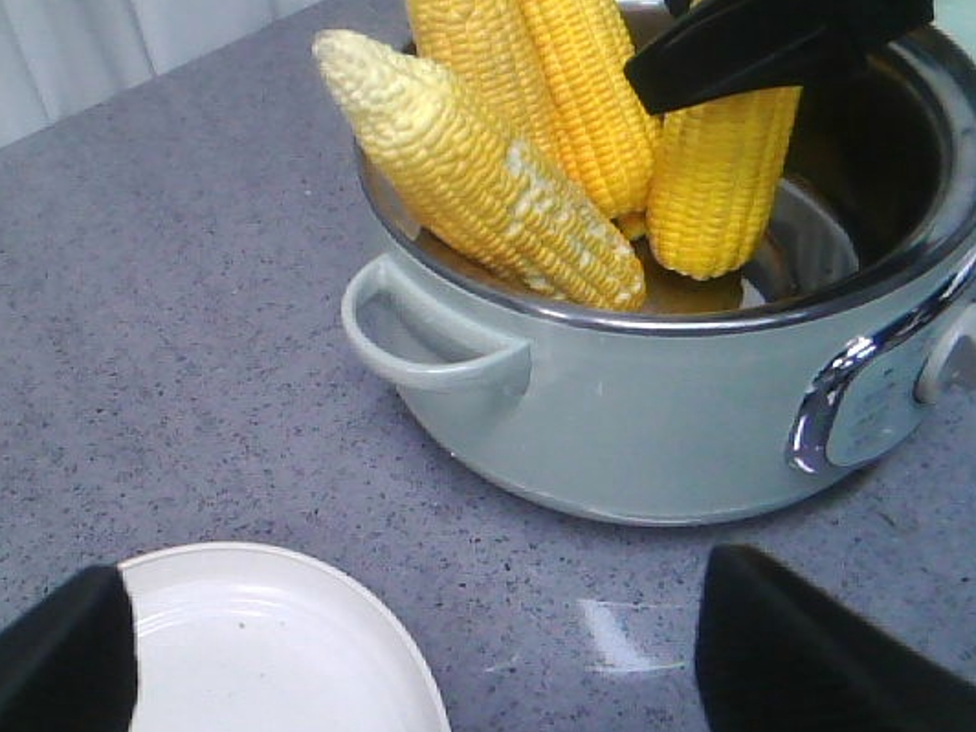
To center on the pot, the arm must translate right.
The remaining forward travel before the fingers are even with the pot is 17.2 cm.
